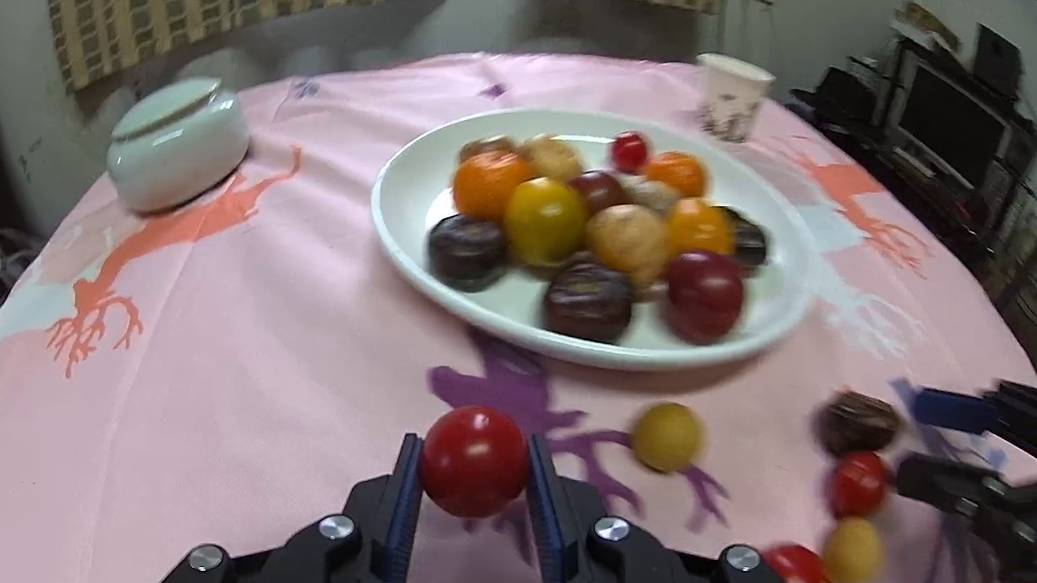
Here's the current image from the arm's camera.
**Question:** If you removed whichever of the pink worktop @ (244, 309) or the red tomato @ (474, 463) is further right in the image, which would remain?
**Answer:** the pink worktop

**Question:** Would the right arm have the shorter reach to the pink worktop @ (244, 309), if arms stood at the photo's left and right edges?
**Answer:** no

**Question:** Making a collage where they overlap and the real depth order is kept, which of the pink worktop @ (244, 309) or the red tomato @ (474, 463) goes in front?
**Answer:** the red tomato

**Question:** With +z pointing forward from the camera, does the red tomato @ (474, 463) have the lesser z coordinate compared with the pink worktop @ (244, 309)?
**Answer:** yes

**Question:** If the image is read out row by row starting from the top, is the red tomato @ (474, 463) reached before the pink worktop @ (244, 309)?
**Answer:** no

